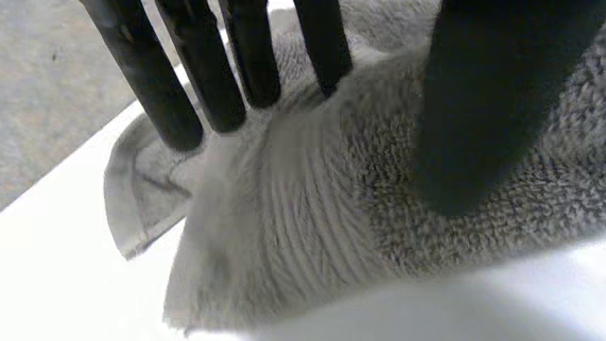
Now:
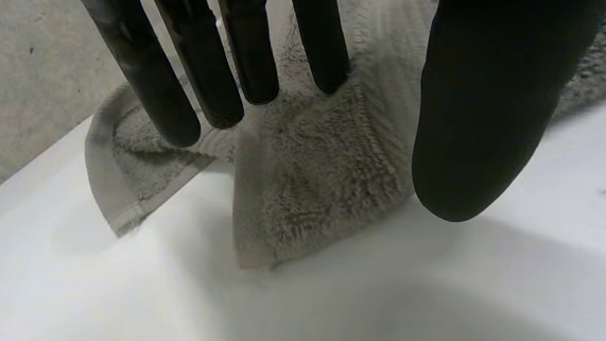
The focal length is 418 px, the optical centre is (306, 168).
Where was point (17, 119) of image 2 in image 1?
[43, 125]
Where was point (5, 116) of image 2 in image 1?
[32, 122]
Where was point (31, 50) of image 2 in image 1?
[54, 57]
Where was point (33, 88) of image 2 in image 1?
[57, 94]
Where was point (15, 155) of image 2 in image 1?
[42, 159]
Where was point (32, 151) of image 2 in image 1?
[58, 155]
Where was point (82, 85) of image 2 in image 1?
[103, 90]
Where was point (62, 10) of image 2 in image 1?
[82, 16]
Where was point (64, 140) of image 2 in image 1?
[87, 145]
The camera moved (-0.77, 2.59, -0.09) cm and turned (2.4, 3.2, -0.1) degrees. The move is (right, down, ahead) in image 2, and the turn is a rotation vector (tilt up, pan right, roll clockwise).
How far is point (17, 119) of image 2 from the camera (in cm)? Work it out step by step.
Match in image 1: (43, 125)
Lens distortion: small
Corrected for the turn = (43, 125) rotated by (-2.4, -3.2, 0.1) degrees = (10, 141)
Parallax in y = 141 - 119 = 22 px
Pixels from centre = 141 - 168 = -27 px
Depth = (focal length · move down - pixels from centre · move ahead) / parallax = (418 · 2.59 - (-27) · (-0.09)) / 22 = (1082.62 - 2.43) / 22 = 1080.19 / 22 = 49.1 cm
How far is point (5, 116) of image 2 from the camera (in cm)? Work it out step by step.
Match in image 1: (32, 122)
Lens distortion: small
Corrected for the turn = (32, 122) rotated by (-2.4, -3.2, 0.1) degrees = (-1, 138)
Parallax in y = 138 - 116 = 22 px
Pixels from centre = 138 - 168 = -30 px
Depth = (focal length · move down - pixels from centre · move ahead) / parallax = (418 · 2.59 - (-30) · (-0.09)) / 22 = (1082.62 - 2.7) / 22 = 1079.92 / 22 = 49.1 cm
